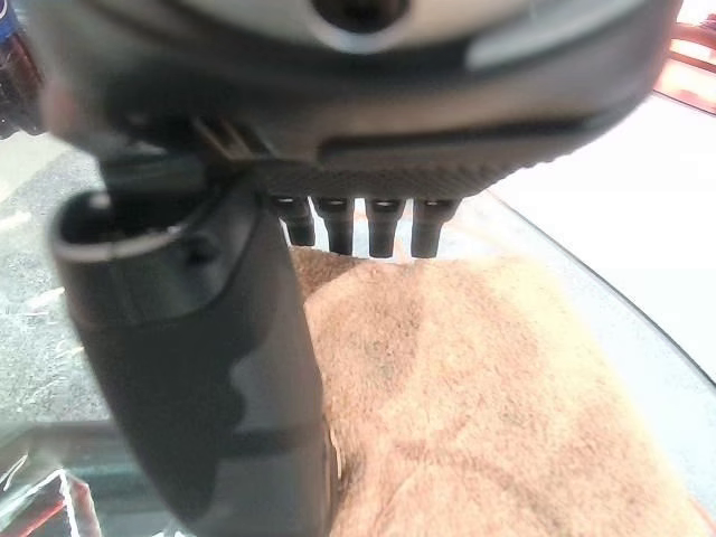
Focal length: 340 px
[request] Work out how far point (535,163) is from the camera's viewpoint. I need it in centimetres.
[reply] 6.7 cm
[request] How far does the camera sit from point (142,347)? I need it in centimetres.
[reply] 6.1 cm
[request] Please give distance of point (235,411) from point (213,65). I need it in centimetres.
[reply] 6.0 cm
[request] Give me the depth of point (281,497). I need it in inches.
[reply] 3.2 in
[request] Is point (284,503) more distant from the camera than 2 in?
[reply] yes
